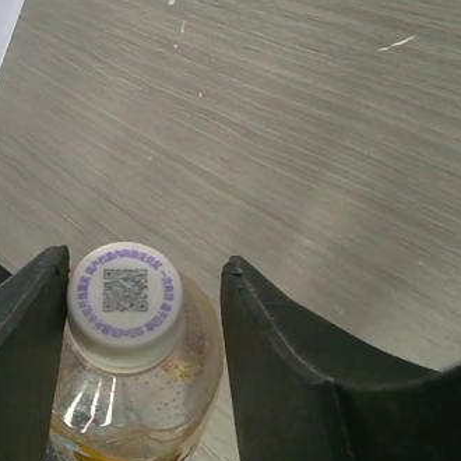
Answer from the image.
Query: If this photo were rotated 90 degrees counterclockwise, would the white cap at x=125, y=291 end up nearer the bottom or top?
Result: bottom
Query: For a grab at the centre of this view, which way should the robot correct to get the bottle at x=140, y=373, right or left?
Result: left
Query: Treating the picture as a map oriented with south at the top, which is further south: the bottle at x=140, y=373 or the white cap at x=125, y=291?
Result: the white cap
